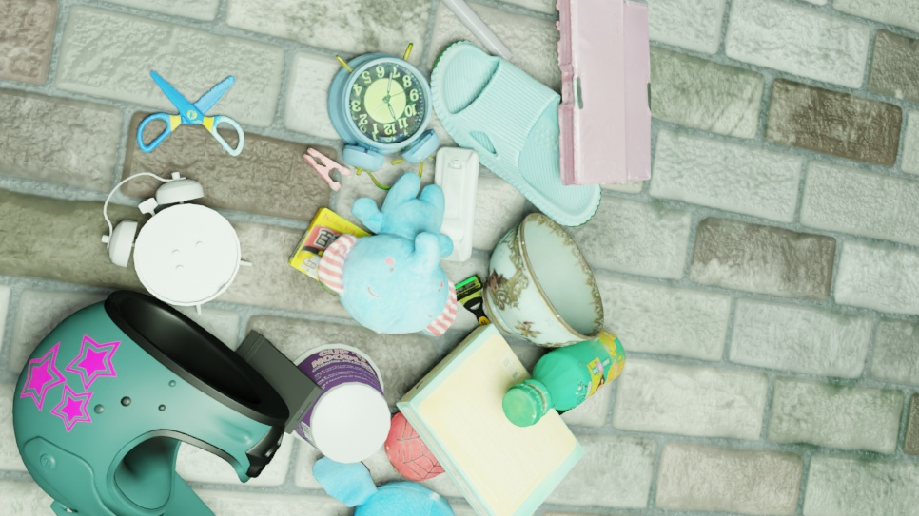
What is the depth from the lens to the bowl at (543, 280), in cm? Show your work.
Opposite edges: (542, 214), (542, 346)
Physical size across the view ≈ 15.4 cm
Size in the image = 346 - 214 = 132 px
Focal length ≈ 870 px
Distance from the camera = focal length × physical size / size in the image = 870 × 15.4 / 132 = 101.5 cm
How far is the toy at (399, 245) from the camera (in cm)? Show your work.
Opposite edges: (406, 172), (406, 334)
Physical size across the view ≈ 17.6 cm
Size in the image = 334 - 172 = 162 px
Distance from the camera = focal length × physical size / size in the image = 870 × 17.6 / 162 = 94.5 cm
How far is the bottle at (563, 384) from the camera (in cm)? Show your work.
Opposite edges: (505, 416), (620, 340)
Physical size across the view ≈ 15.6 cm
Size in the image = √((620 - 505)² + (416 - 340)²) = 138 px
Distance from the camera = focal length × physical size / size in the image = 870 × 15.6 / 138 = 98.3 cm
